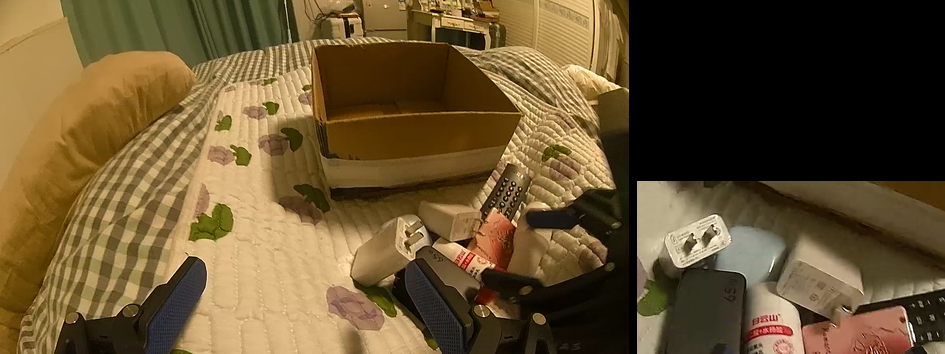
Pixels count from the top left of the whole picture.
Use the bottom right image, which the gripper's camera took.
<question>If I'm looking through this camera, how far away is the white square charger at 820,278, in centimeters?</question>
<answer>The white square charger at 820,278 sits about 16.4 centimeters away.</answer>
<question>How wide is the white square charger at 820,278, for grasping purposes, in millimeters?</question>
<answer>Best guess: 50 millimeters.</answer>
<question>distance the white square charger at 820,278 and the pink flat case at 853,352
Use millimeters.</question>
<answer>~48 millimeters</answer>
